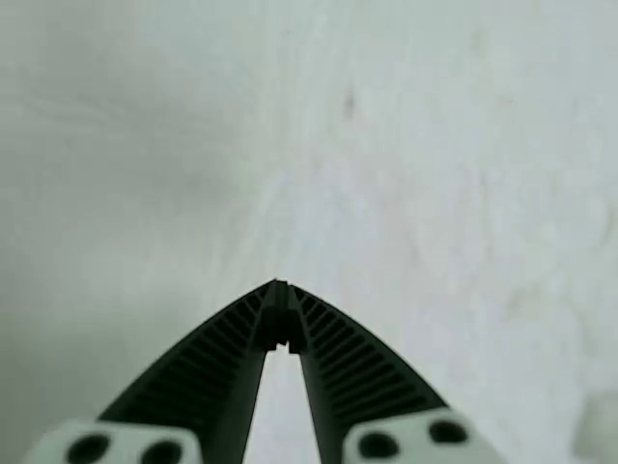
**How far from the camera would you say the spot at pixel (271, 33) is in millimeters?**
178

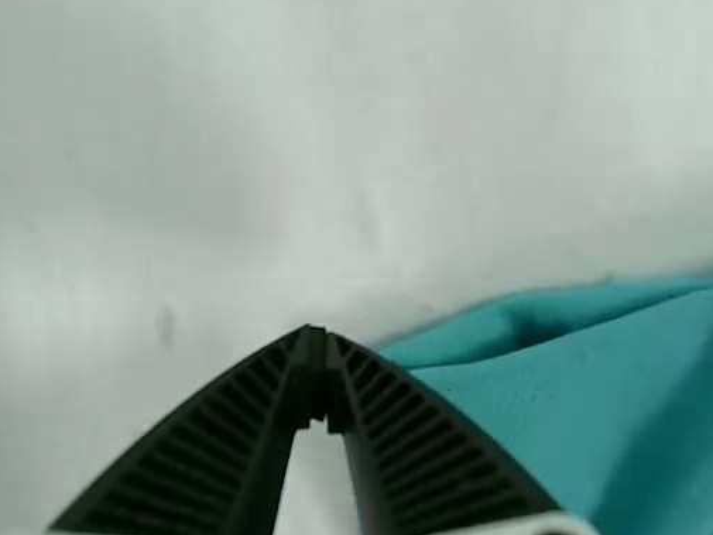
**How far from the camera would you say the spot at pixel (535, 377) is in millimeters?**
153

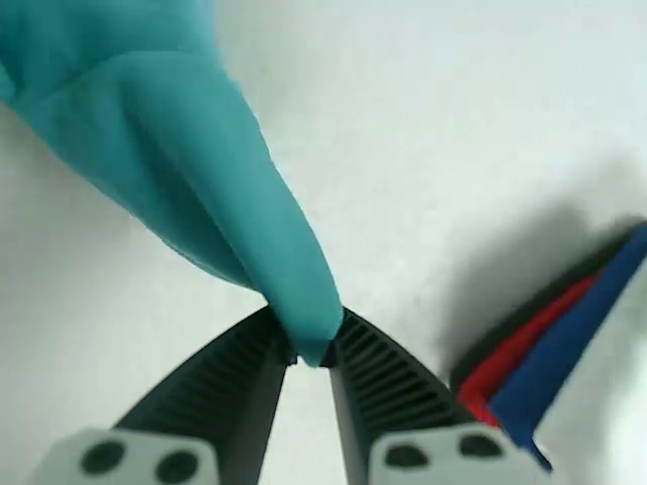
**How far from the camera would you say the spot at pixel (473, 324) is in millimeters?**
235

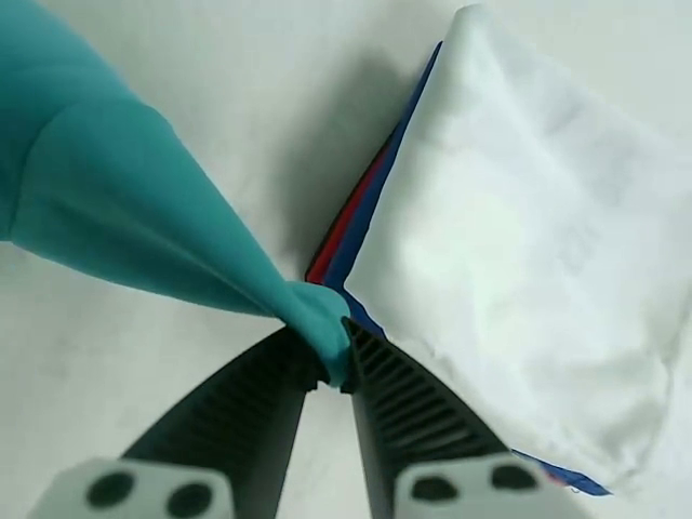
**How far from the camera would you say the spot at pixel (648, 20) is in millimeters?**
263

